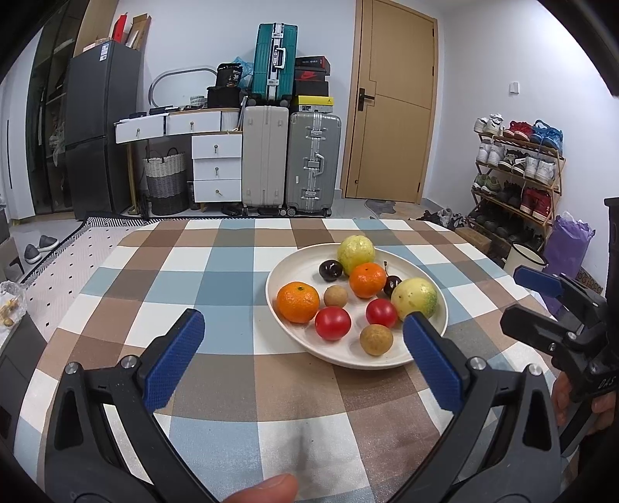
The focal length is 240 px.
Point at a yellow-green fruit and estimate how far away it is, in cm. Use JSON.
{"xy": [355, 250], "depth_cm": 32.5}
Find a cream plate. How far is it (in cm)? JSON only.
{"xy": [300, 266], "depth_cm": 34.6}
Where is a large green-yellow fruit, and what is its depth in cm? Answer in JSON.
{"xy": [416, 294], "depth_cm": 23.9}
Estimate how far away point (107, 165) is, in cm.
154.1
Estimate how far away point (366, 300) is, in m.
0.303
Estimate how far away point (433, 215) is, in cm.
200.8
